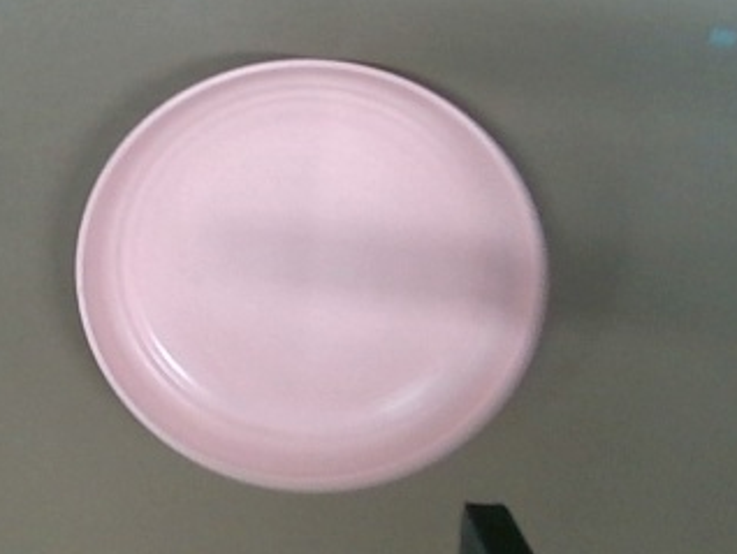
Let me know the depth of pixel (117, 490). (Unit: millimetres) 448 millimetres.
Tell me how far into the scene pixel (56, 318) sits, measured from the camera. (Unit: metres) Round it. About 0.41 metres.
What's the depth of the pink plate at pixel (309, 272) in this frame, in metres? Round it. Roughly 0.41 metres.
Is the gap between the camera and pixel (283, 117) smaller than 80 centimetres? Yes
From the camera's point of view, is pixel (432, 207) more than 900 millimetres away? No
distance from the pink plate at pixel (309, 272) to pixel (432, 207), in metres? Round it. That's roughly 0.06 metres.
